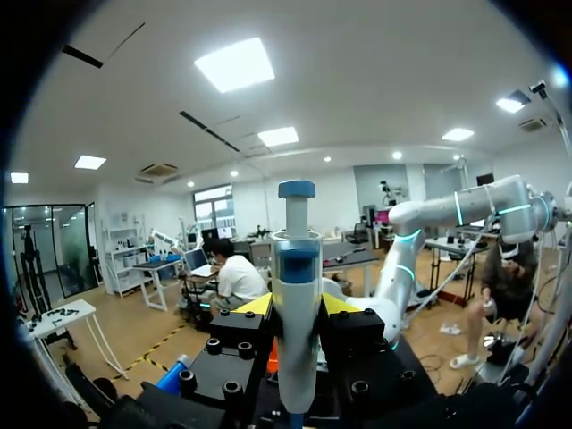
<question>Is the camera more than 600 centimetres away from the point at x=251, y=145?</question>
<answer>No</answer>
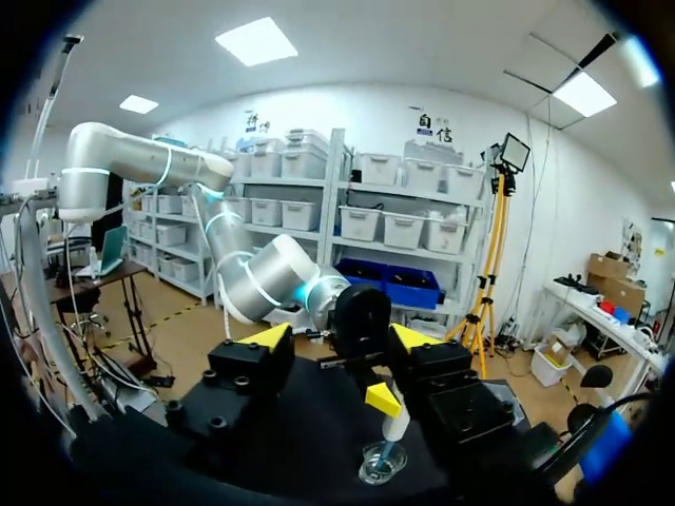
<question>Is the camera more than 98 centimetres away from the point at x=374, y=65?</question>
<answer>Yes</answer>
